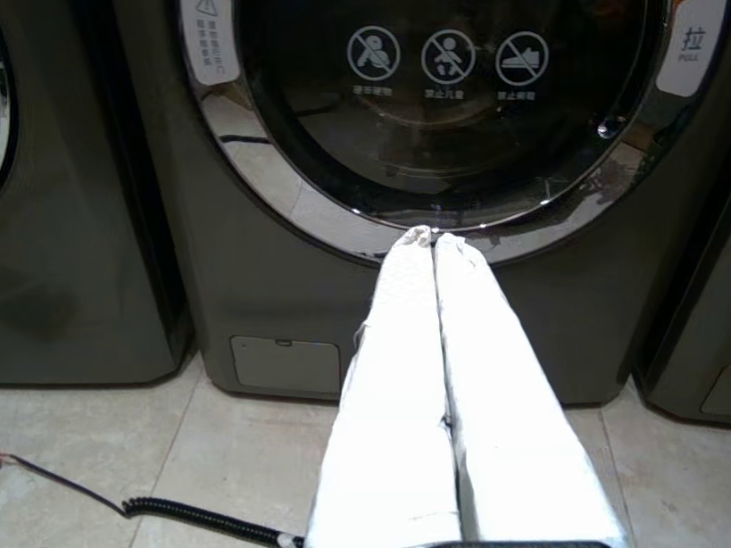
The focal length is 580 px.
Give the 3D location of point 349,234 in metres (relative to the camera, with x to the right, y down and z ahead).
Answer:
(-0.019, -0.048, 0.715)

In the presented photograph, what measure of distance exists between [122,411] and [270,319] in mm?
316

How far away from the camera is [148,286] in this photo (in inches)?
33.79

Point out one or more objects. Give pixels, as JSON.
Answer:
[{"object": "coiled black cable", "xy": [201, 515]}]

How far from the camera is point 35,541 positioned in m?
0.78

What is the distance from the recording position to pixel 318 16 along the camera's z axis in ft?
1.91

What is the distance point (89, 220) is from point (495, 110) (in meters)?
0.52

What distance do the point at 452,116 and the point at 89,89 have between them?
0.41 metres

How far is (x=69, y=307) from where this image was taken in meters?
0.86

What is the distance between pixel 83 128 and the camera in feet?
2.27

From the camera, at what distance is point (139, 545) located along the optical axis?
30.40 inches

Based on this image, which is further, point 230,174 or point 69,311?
point 69,311

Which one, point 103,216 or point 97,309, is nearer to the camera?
point 103,216

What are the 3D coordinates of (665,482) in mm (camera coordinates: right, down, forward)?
(442, 307, 844)

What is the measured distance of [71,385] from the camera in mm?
978

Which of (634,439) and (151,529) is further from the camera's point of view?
(634,439)

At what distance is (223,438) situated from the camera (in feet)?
2.96

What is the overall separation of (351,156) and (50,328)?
1.779 feet
